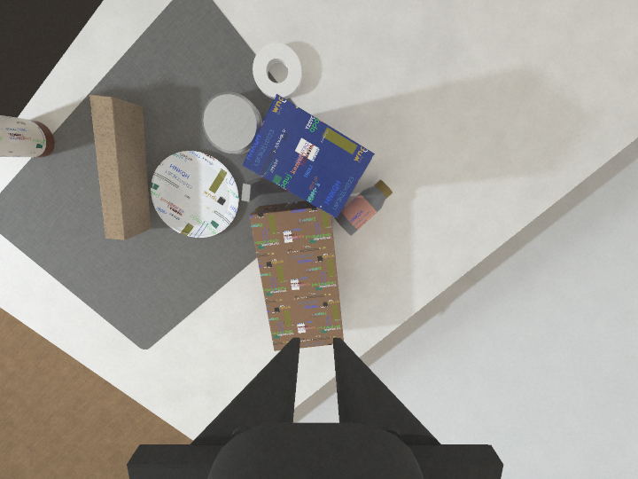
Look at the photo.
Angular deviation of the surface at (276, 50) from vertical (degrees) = 90
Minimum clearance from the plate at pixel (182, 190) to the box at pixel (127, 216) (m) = 0.01
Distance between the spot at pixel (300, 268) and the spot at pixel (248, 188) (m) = 0.14
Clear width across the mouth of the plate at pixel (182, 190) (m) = 0.14
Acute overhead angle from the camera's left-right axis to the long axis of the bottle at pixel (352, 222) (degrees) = 44
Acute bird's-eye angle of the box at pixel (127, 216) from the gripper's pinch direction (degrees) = 85
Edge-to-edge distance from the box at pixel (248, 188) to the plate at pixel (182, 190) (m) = 0.02
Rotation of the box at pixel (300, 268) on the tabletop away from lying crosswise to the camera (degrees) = 84
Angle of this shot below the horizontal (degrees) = 74
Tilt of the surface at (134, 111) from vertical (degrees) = 0
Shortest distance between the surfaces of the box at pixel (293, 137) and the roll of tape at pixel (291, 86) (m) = 0.03
